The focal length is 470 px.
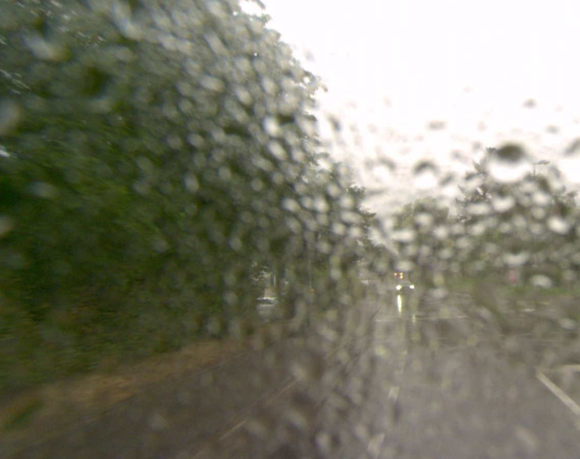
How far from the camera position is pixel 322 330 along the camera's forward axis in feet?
46.2

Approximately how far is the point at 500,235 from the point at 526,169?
71.7ft

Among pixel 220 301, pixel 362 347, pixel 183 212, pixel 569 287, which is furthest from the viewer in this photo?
pixel 569 287

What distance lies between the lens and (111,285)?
6990 mm

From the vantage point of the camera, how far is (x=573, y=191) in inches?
2040

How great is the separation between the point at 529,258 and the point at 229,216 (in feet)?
90.0

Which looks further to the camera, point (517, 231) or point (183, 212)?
point (517, 231)

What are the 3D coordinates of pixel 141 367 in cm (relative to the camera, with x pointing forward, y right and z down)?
(800, -207, 212)

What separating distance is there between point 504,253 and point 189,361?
3461cm

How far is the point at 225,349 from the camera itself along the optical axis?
10.1 metres

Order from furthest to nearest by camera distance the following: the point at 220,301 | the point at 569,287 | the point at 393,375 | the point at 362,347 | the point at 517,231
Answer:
the point at 517,231 > the point at 569,287 > the point at 362,347 > the point at 220,301 > the point at 393,375

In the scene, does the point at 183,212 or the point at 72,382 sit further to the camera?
the point at 183,212

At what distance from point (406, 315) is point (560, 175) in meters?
48.2

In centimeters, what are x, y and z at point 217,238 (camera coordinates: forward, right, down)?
(1061, -128, 22)

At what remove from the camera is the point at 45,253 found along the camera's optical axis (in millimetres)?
7012

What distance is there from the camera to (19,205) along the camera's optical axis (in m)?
6.74

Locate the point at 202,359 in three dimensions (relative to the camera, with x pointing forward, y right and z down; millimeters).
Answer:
(9018, -1388, 2328)

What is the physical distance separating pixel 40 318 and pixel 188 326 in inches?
136

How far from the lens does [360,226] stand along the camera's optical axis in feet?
167

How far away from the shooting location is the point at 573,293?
23353mm

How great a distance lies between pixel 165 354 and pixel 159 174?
326 cm

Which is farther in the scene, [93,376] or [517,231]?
[517,231]

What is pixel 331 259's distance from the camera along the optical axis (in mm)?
48265
